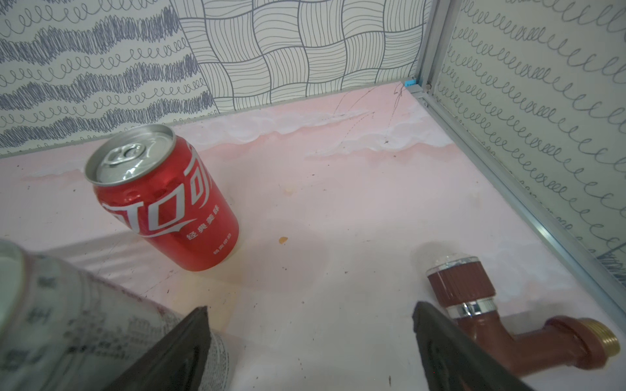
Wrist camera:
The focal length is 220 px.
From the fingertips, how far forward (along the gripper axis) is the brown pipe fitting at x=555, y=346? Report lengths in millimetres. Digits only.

19

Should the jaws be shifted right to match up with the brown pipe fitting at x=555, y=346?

yes

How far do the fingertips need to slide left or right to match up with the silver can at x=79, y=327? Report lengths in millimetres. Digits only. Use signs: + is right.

-71

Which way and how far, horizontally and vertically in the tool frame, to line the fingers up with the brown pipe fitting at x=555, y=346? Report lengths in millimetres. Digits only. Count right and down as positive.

[149, 52]

